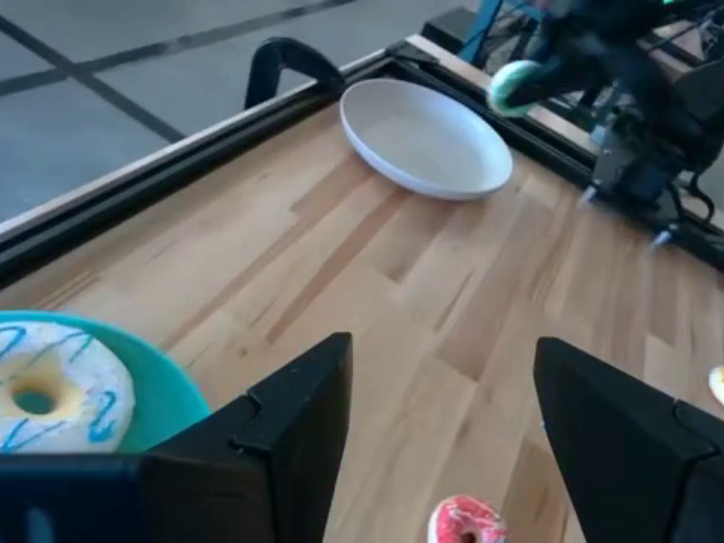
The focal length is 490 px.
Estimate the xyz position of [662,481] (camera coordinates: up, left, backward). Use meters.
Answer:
(-0.028, -0.040, -0.060)

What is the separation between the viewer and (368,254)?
1.350 ft

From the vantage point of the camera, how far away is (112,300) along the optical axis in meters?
0.314

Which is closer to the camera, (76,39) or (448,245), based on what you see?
(448,245)

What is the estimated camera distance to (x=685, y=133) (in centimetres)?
51.2

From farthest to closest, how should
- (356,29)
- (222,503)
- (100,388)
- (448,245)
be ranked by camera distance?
(356,29), (448,245), (100,388), (222,503)

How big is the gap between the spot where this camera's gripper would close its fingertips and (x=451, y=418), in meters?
0.234

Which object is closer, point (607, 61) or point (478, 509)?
point (478, 509)

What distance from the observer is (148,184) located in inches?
14.64

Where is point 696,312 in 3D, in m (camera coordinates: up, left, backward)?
(-0.045, -0.364, -0.496)

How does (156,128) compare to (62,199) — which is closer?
(62,199)

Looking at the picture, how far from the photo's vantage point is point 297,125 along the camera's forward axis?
507mm

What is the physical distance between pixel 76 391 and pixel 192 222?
6.61 inches

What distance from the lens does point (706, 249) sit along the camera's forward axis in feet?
1.886

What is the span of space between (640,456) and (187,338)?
28.7 cm

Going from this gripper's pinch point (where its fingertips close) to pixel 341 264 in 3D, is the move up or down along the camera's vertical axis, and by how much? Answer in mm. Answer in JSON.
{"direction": "up", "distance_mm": 25}

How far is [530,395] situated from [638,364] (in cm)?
13.6

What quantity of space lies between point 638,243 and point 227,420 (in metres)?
0.609

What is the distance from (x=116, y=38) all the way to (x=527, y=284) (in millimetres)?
2360

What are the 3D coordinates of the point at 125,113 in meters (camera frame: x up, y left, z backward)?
(0.578, 0.860, -1.882)

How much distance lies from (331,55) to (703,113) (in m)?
2.554

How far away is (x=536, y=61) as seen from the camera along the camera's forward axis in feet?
1.285

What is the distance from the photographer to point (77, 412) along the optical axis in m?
0.229

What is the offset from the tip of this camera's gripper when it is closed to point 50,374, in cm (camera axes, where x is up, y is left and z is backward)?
(-2.7, 16.3, -12.9)

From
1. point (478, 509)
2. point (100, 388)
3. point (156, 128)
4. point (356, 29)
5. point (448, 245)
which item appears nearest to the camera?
point (100, 388)

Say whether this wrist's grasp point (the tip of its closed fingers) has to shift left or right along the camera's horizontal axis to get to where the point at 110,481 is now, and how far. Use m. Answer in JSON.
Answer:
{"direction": "left", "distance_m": 0.039}

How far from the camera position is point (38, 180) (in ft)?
5.070
